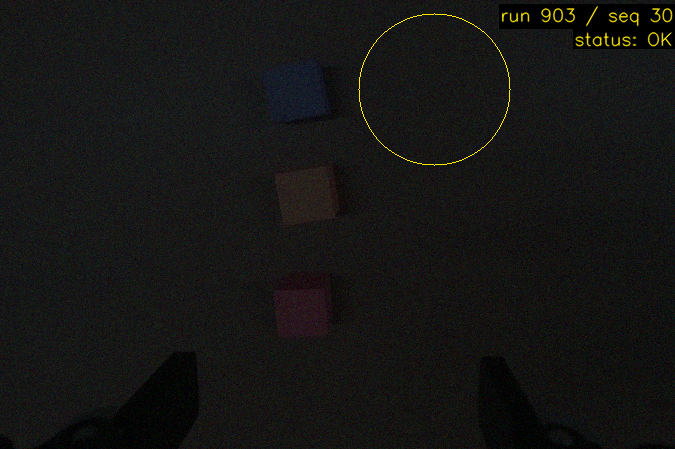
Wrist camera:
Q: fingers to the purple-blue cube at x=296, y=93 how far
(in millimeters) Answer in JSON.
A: {"answer_mm": 404}
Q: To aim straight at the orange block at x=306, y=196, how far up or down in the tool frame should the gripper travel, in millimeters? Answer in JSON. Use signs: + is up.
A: {"up_mm": 36}
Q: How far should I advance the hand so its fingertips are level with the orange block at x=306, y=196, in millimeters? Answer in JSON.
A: {"answer_mm": 378}
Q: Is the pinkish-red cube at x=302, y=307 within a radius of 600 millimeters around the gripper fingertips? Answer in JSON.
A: {"answer": true}
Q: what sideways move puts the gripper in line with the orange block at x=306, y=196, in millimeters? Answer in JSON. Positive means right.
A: {"right_mm": -60}
